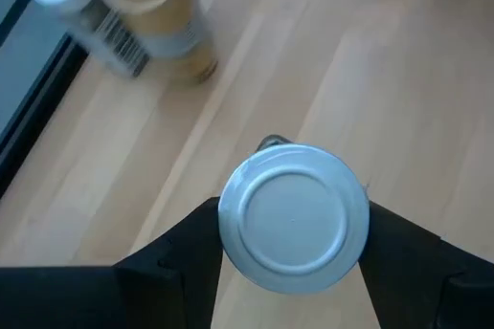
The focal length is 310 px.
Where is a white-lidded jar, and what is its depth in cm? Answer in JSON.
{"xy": [73, 0], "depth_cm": 22.3}
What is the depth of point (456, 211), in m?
0.26
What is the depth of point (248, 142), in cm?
28.9
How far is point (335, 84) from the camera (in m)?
0.29
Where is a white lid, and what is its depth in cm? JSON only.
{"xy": [294, 200], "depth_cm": 8.9}
